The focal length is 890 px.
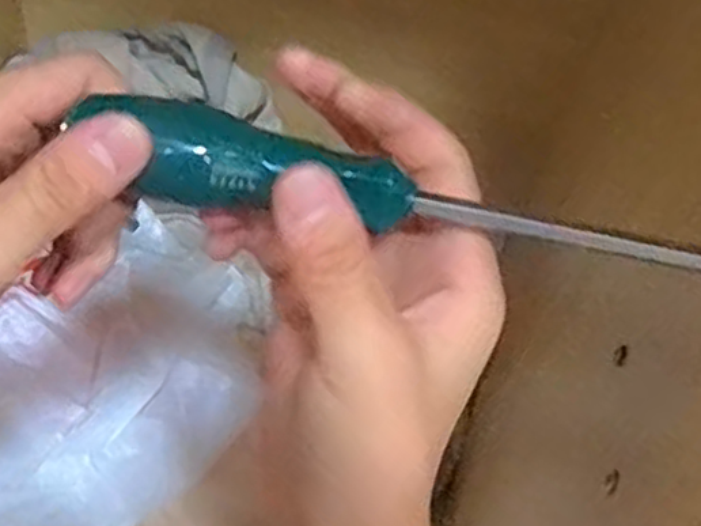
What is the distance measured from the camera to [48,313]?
68.1 cm

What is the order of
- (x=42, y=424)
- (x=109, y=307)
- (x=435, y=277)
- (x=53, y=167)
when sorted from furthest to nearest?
1. (x=109, y=307)
2. (x=42, y=424)
3. (x=435, y=277)
4. (x=53, y=167)

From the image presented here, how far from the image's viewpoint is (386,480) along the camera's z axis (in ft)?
0.819

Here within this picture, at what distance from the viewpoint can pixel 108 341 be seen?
2.243 feet

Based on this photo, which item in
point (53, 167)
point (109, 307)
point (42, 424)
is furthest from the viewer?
point (109, 307)

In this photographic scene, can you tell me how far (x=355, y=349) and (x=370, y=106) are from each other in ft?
0.242

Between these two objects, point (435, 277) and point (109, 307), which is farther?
point (109, 307)

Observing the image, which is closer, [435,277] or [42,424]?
[435,277]

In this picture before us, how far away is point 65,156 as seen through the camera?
222mm

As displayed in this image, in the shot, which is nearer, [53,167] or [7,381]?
[53,167]

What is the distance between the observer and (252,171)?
24.3 centimetres

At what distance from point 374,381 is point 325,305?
25 mm

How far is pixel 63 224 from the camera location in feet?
0.748

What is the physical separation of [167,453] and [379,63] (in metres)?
0.540

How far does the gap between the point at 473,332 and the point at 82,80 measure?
13.5 centimetres

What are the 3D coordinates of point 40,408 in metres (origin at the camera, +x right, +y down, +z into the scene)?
(-0.229, 0.108, 0.632)

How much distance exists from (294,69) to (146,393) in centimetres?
43.1

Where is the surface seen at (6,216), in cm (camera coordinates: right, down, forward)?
(-8.9, -1.2, 21.8)

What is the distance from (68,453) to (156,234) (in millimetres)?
285

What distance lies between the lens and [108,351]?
2.226ft

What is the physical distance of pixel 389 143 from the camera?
0.890 feet

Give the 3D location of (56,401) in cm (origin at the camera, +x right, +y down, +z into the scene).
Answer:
(-22.0, 10.4, 64.0)

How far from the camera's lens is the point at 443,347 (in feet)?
0.861
